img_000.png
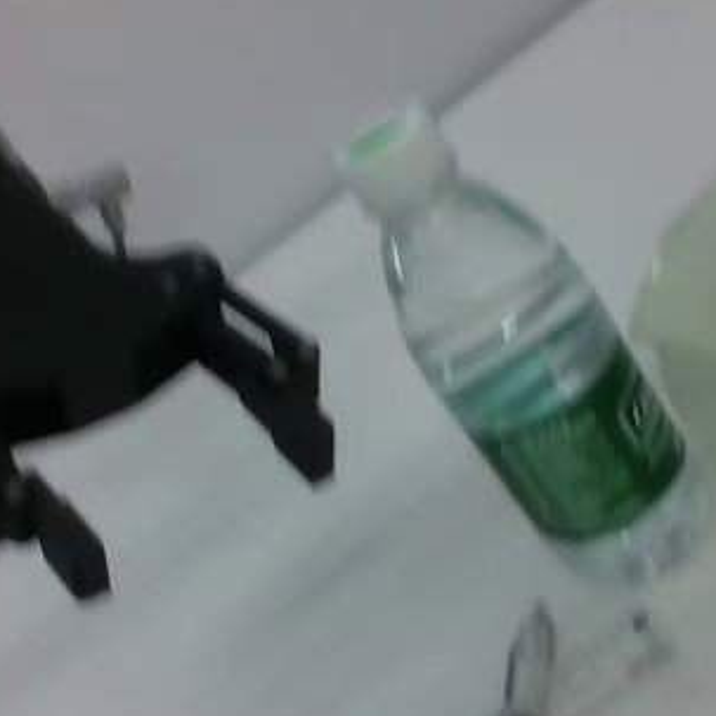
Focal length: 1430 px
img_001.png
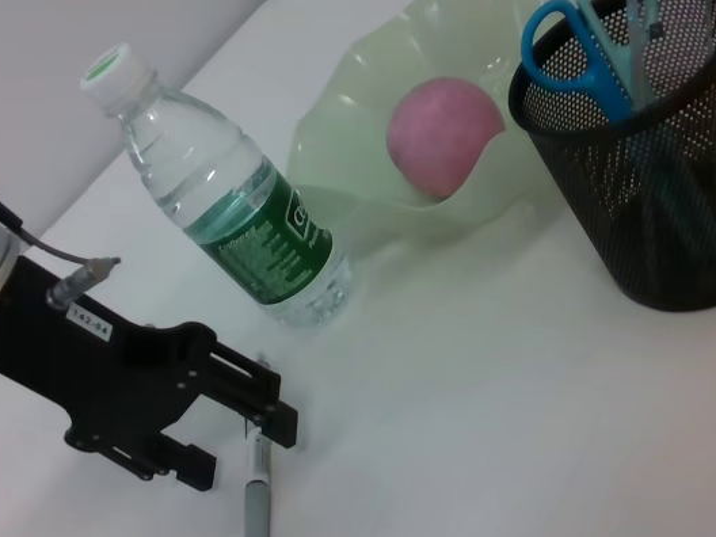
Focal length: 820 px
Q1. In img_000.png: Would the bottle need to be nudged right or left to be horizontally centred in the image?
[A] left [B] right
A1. [A]

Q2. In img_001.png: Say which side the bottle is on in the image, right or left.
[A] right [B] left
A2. [B]

